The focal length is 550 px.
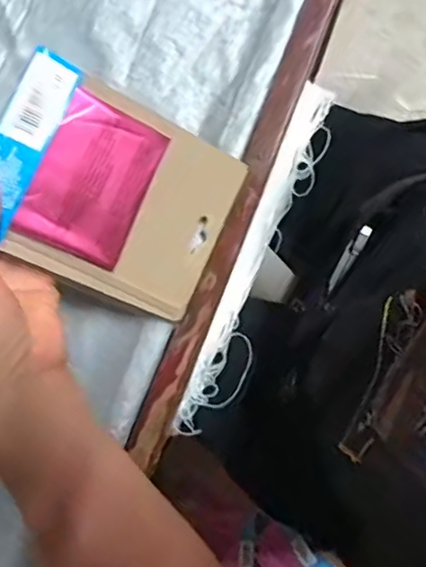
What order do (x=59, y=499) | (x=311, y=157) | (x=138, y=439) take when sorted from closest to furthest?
(x=59, y=499) → (x=138, y=439) → (x=311, y=157)

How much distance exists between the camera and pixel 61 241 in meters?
0.319

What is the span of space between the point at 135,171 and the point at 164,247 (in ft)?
0.182

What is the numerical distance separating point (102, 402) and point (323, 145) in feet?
1.070

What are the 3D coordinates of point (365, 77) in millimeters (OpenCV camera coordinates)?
(295, -399, 1059)

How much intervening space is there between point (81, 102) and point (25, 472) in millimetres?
200

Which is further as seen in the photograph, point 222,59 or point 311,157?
point 311,157

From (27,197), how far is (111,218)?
5.0cm

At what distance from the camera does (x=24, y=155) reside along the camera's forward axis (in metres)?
0.301

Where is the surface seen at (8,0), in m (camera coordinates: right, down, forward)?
(-0.152, -0.210, 0.387)

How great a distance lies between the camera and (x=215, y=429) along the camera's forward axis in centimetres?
54.8

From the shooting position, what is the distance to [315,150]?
54.2 centimetres

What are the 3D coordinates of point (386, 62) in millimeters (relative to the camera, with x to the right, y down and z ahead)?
(336, -430, 1060)

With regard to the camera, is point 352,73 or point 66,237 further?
point 352,73

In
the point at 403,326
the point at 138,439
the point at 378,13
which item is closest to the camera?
the point at 403,326

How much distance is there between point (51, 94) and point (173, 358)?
184mm

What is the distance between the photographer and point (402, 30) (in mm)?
1053

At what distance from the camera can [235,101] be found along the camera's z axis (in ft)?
1.228

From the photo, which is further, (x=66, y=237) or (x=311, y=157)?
(x=311, y=157)

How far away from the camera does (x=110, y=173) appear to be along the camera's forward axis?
32.2 cm

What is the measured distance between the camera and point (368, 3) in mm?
1041

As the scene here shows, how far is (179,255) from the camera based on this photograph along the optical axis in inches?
14.27

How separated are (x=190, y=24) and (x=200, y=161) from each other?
0.109 m
